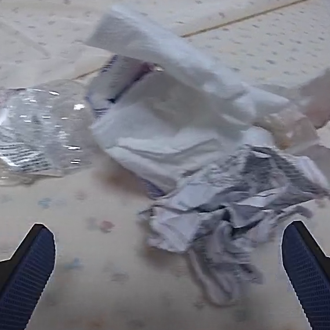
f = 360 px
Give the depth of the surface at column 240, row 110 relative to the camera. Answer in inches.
About 5.7 in from the camera.
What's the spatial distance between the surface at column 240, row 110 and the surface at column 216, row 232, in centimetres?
Around 5.2 cm, point to point.
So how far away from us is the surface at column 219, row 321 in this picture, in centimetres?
Somewhere near 15.4 cm.
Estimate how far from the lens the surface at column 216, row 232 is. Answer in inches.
Roughly 5.9 in from the viewpoint.
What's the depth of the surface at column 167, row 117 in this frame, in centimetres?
Roughly 16.0 cm.
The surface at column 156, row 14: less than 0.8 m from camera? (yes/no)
Yes.
